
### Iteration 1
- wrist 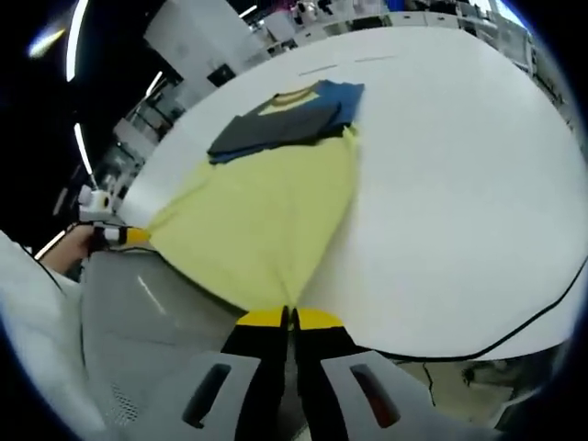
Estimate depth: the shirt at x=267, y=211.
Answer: 21.8 cm
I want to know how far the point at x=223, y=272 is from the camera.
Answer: 19.8 cm

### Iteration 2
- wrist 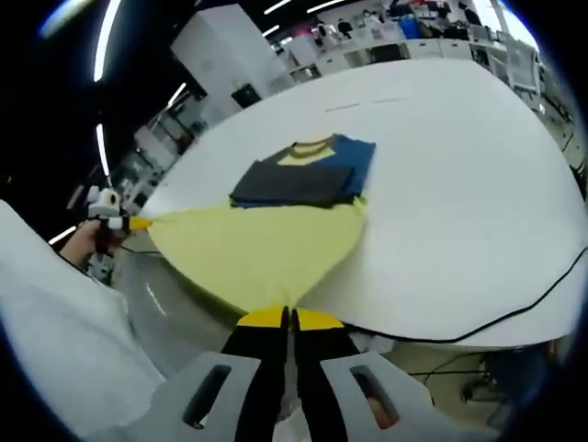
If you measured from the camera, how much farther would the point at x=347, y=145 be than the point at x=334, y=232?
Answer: 12.9 cm
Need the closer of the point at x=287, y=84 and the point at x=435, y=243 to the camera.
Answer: The point at x=435, y=243
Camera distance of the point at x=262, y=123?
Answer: 83.7 cm
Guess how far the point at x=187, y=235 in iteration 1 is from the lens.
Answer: 27.4 cm

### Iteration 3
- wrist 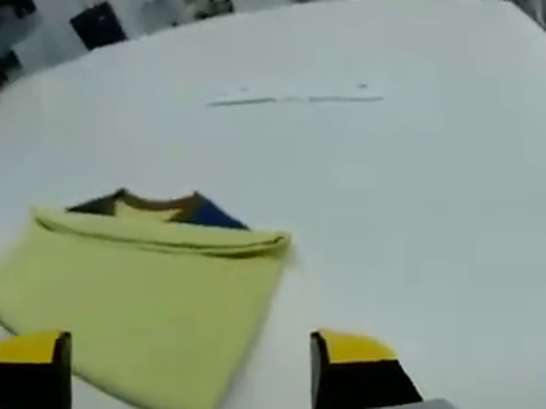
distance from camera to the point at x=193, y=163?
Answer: 43.5 cm
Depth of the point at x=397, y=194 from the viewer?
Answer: 32.5 cm
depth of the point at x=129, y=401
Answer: 22.1 cm
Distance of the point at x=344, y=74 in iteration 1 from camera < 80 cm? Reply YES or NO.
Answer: YES
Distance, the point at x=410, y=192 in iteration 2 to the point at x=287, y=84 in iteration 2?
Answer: 344.8 cm

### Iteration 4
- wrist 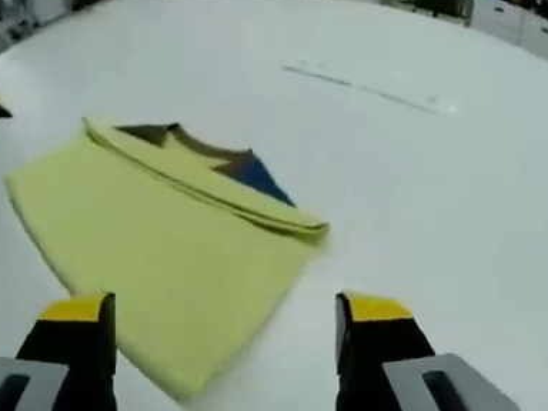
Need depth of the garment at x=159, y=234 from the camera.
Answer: 26.3 cm
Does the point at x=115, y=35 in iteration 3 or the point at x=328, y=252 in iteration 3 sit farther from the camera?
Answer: The point at x=115, y=35 in iteration 3

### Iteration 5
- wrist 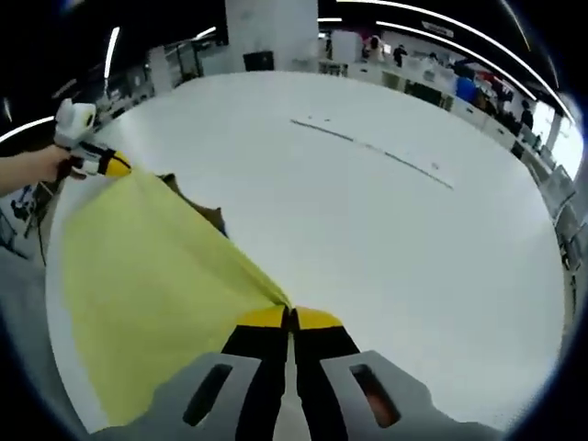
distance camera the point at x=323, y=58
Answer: 175.7 cm
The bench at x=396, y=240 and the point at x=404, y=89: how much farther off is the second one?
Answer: 194.4 cm
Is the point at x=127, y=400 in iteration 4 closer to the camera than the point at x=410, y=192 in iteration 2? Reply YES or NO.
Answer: YES
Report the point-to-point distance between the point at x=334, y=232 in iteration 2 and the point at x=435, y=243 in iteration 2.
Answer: 13.4 cm

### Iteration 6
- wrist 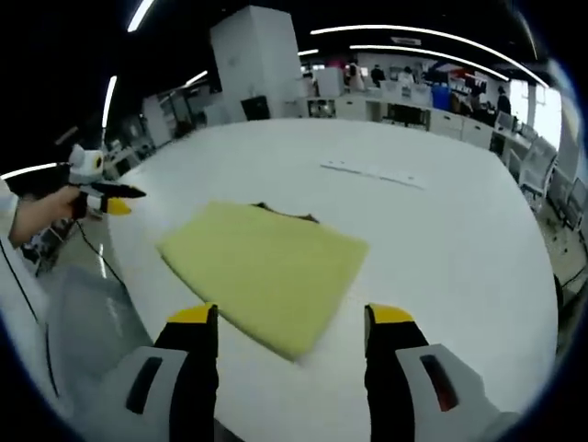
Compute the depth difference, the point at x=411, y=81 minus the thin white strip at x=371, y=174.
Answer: 314.0 cm
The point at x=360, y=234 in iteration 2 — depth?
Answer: 24.9 cm
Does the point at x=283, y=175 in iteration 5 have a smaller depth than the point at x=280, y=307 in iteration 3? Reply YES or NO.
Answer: YES
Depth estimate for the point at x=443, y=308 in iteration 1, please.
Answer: 10.1 cm
